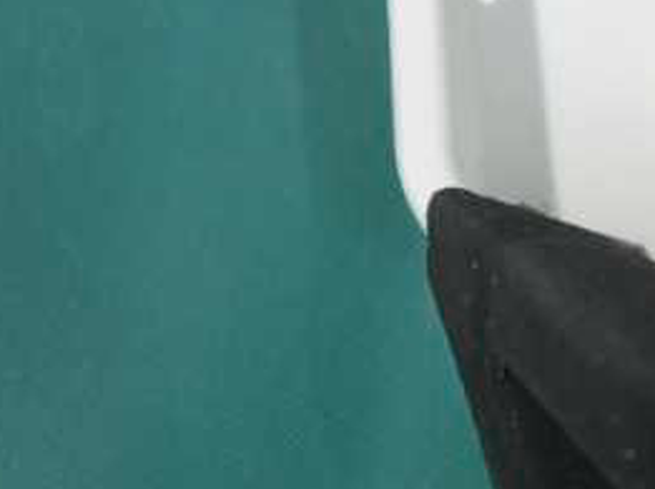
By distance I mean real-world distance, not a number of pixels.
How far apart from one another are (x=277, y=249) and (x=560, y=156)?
65mm

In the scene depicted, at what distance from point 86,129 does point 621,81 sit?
116 millimetres

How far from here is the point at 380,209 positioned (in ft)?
1.102

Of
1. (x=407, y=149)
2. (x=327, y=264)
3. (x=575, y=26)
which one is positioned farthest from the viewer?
(x=575, y=26)

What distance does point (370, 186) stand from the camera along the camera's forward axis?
1.108 ft

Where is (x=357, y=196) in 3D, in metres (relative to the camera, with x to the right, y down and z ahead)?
(0.006, -0.010, 0.336)

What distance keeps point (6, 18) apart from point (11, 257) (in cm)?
5.5

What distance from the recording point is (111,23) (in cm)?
34.4

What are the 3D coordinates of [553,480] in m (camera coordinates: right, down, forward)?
(0.017, 0.018, 0.129)

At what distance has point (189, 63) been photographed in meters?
0.343

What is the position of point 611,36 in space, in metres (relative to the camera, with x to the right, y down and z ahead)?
(0.062, -0.046, 0.361)

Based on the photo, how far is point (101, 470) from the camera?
0.999 feet

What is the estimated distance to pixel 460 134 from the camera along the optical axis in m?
0.343

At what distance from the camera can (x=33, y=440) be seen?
305 mm

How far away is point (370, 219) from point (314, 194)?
0.041 ft

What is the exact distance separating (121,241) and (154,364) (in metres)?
0.027

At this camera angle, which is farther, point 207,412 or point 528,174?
point 528,174

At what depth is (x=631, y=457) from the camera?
0.344 feet

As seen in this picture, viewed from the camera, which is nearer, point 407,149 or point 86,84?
point 407,149

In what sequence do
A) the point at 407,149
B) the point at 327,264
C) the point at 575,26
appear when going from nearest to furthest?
the point at 407,149
the point at 327,264
the point at 575,26

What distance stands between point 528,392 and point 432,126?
172mm

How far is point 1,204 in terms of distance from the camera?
1.060ft

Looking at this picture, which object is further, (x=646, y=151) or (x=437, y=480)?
(x=646, y=151)
